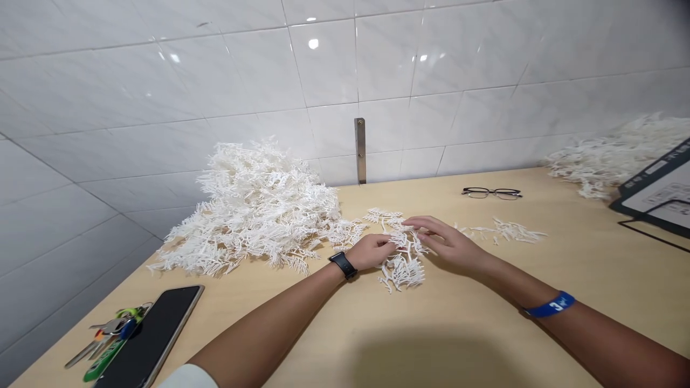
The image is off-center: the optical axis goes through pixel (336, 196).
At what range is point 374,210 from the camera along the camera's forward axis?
484mm

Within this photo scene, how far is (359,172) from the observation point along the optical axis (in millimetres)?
662

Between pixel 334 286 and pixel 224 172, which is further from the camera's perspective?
pixel 224 172

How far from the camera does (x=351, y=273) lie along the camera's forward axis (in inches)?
11.64

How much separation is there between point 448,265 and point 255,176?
1.411 ft

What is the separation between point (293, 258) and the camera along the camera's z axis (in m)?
0.377

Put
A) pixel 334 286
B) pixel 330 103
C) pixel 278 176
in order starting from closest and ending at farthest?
1. pixel 334 286
2. pixel 278 176
3. pixel 330 103

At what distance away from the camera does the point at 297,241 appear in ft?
1.304

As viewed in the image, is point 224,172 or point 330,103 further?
point 330,103

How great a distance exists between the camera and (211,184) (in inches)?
14.52

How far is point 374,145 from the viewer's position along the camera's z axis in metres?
0.596

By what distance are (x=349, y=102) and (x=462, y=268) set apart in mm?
577

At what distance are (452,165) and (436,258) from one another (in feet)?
1.831

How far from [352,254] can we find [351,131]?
18.93 inches

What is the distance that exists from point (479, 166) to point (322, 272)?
792 millimetres

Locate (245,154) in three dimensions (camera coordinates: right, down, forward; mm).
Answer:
(-221, -136, 414)

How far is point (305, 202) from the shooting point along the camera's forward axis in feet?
1.271

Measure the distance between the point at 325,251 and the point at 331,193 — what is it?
0.605ft

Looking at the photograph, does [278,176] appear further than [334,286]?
Yes

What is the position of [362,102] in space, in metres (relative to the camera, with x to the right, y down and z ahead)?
(0.072, -0.360, 0.491)

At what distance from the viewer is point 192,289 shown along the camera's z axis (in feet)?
1.103

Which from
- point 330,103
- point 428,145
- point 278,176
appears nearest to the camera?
point 278,176

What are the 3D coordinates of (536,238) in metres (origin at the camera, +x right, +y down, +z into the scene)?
(0.445, 0.123, 0.381)
